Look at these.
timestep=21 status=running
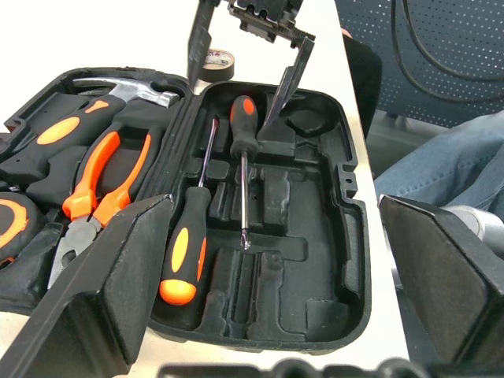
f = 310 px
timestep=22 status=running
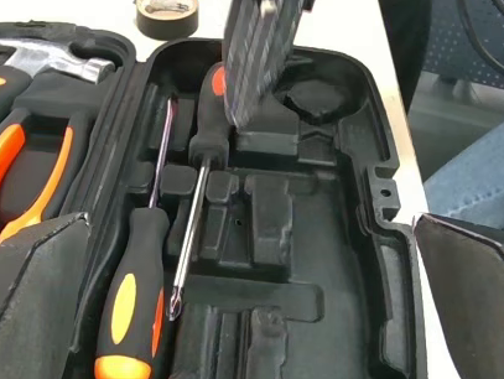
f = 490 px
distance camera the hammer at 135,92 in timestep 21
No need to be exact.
31 cm
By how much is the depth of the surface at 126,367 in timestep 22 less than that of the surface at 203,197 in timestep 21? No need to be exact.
5 cm
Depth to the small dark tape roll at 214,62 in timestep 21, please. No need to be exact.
38 cm
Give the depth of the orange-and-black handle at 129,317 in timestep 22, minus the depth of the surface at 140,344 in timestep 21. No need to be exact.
12 cm
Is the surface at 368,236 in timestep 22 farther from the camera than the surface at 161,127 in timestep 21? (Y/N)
N
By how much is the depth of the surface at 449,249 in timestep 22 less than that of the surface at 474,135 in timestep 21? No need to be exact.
76 cm
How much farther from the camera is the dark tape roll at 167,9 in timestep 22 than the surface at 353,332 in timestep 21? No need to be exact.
21 cm
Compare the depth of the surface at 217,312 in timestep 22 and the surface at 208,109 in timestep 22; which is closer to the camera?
The surface at 217,312 in timestep 22
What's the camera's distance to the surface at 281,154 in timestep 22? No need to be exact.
27 cm
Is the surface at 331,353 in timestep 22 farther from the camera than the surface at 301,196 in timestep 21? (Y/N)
N
